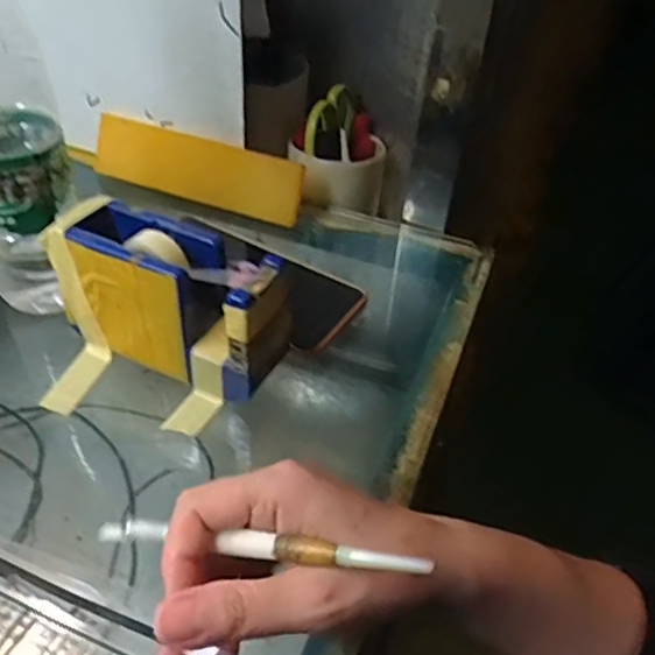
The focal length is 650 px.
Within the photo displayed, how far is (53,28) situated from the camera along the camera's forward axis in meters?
0.541

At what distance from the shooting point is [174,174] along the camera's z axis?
0.563 metres

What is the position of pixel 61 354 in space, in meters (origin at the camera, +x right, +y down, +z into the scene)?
(-0.193, 0.020, 0.474)

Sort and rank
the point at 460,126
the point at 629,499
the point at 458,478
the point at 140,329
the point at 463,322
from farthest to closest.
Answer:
the point at 458,478 → the point at 629,499 → the point at 460,126 → the point at 463,322 → the point at 140,329

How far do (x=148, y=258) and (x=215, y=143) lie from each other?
21.9 cm

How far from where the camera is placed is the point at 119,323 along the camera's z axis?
0.385 metres

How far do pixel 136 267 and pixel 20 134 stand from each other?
145 mm

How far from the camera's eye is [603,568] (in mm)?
314

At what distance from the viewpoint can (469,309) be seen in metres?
0.471

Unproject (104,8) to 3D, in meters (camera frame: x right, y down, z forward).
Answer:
(-0.176, -0.251, 0.516)

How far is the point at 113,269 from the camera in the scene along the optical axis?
356 millimetres

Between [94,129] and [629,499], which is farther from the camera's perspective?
[629,499]

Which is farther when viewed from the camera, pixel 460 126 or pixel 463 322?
pixel 460 126

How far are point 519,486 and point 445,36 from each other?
2.675ft

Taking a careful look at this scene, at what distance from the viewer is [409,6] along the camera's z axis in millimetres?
526

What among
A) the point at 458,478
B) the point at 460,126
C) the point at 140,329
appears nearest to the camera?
the point at 140,329

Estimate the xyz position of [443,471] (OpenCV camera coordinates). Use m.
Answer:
(0.201, 0.249, 1.134)

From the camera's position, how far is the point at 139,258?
1.141 ft

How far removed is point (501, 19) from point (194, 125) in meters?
0.253

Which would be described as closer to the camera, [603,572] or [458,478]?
[603,572]

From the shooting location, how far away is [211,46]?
488 mm

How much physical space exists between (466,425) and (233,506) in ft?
2.832

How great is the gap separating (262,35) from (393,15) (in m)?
0.112
